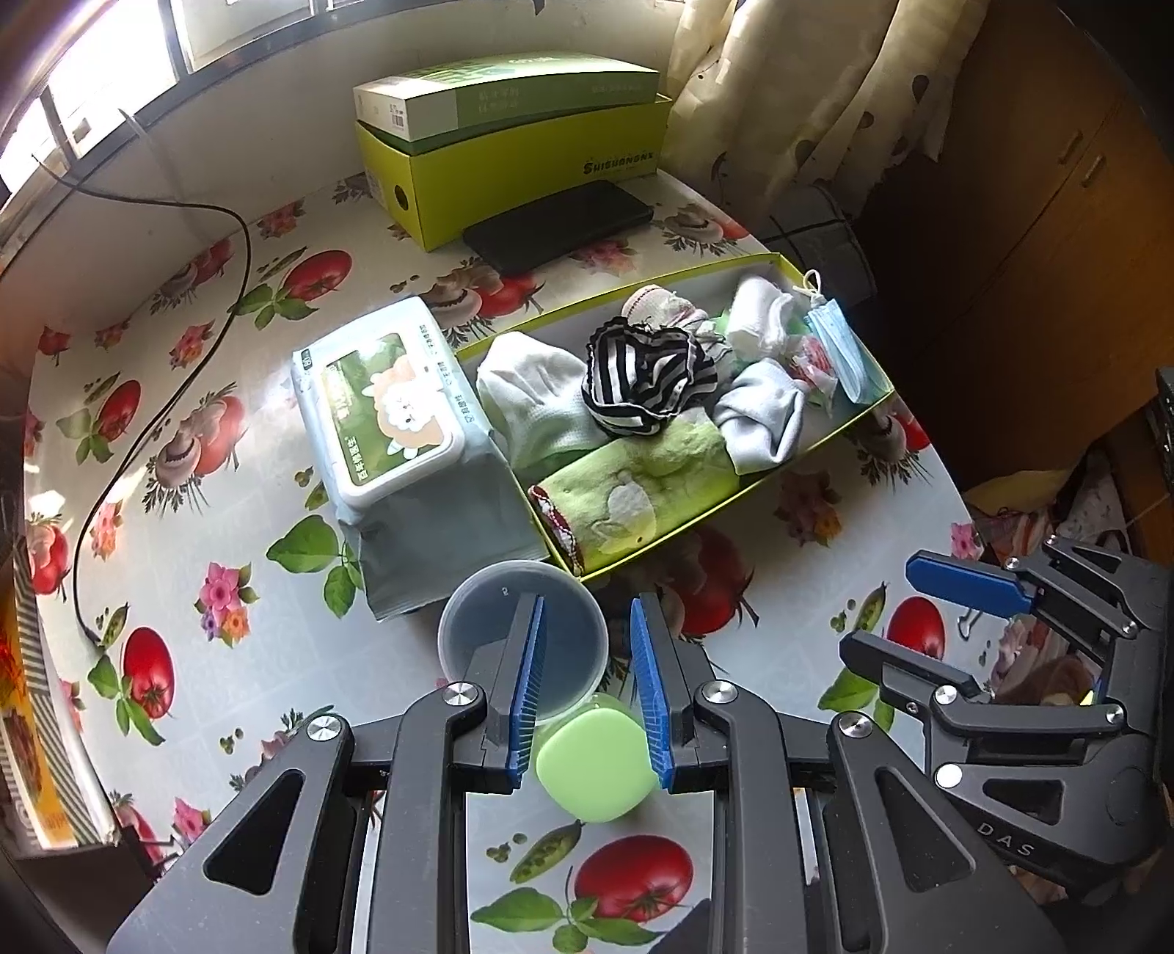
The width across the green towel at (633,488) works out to 2 inches.
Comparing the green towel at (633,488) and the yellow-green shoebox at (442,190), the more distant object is the yellow-green shoebox.
